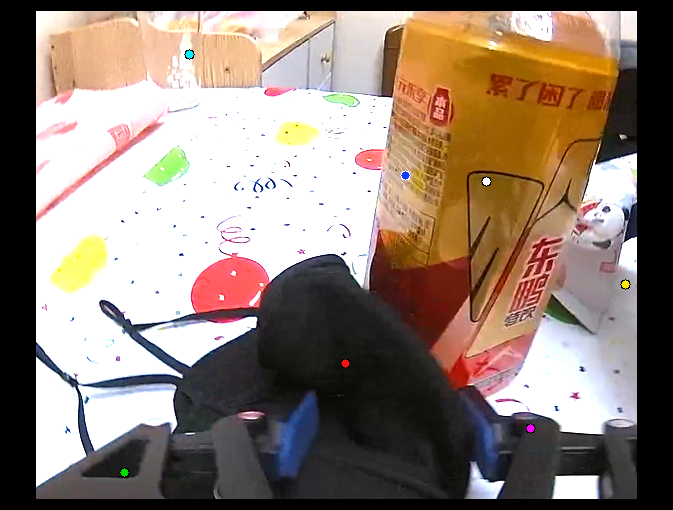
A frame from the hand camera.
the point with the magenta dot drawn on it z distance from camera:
86 millimeters
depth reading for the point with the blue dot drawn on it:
125 millimeters
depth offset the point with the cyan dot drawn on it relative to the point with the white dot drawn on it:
330 millimeters
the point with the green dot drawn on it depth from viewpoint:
78 millimeters
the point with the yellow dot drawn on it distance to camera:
238 millimeters
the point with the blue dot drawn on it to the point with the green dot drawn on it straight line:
106 millimeters
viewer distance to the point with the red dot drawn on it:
129 millimeters
